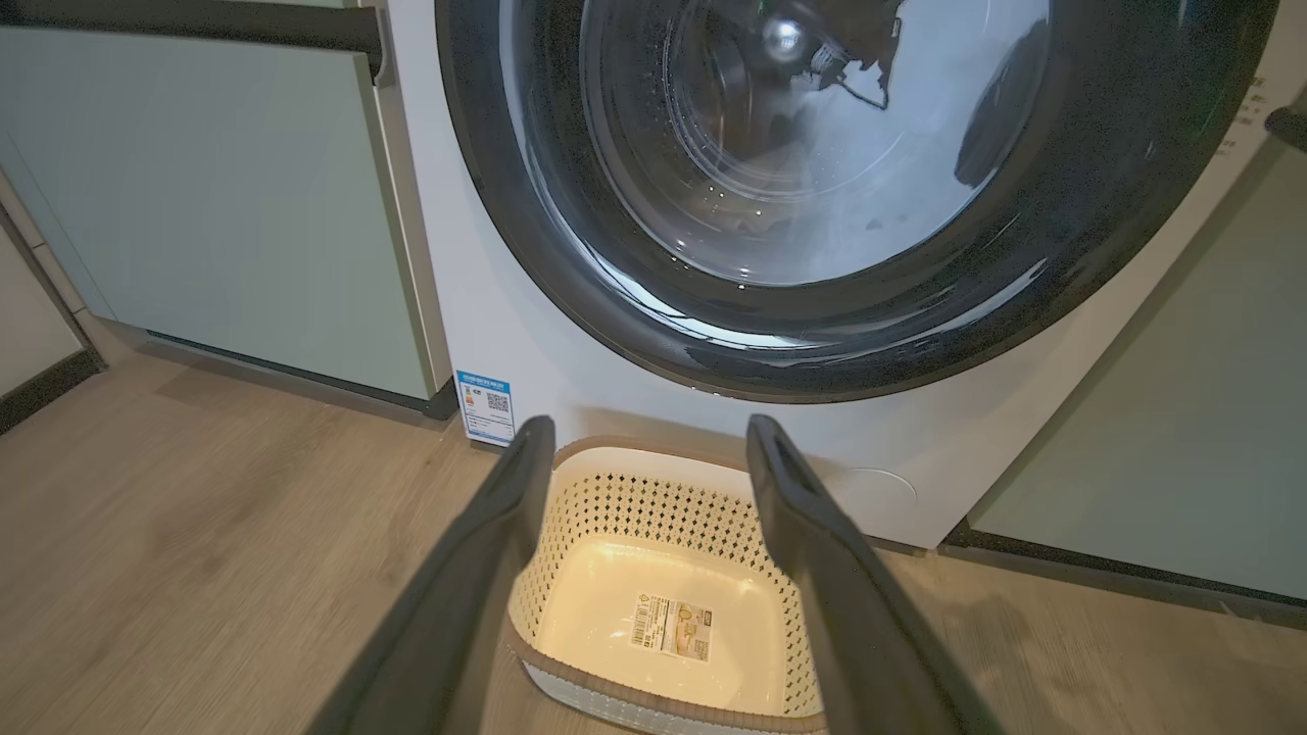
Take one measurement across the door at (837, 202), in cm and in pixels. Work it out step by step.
Real size ≈ 45.4 cm
Opposite edges: (483, 202), (1180, 202)
Size in pixels = 1180 - 483 = 697 px
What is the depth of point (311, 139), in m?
0.429
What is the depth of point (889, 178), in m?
0.347
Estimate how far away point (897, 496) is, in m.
0.536
